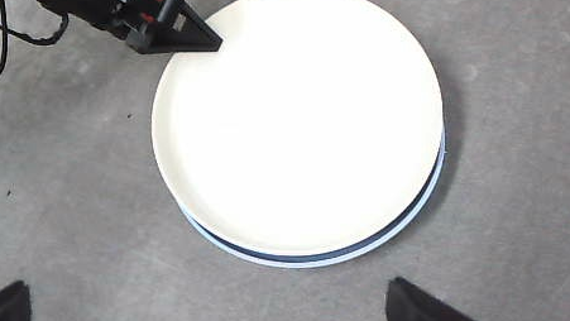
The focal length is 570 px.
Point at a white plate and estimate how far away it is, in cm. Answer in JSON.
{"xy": [297, 137], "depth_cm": 42.0}
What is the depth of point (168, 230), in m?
0.430
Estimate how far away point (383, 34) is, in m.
0.420
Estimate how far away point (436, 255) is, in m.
0.372
